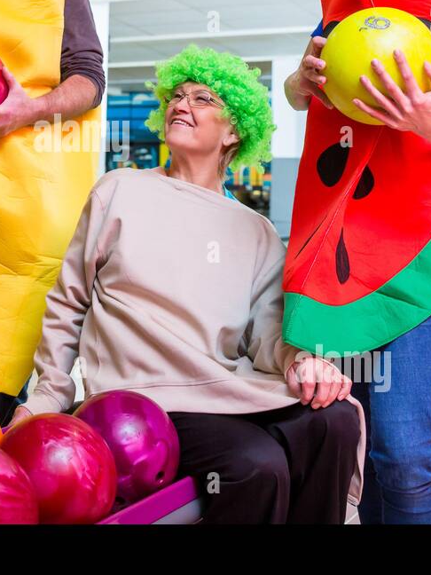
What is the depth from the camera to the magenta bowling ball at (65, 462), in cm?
143.8
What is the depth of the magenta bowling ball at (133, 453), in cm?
160.9
